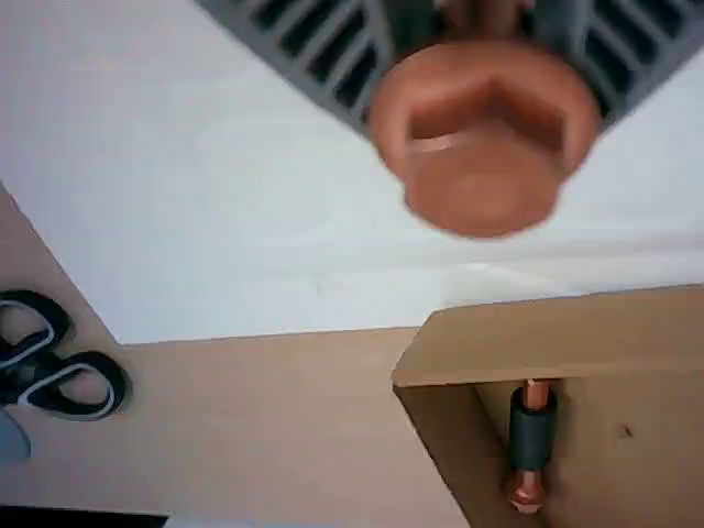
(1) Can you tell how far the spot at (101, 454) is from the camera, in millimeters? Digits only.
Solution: 258
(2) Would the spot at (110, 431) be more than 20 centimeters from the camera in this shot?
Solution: yes
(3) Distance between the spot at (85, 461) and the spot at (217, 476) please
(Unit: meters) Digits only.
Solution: 0.070
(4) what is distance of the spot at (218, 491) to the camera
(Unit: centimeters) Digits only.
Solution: 26.0
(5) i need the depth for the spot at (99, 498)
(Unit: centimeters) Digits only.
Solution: 26.7
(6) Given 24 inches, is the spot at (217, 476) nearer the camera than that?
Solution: yes
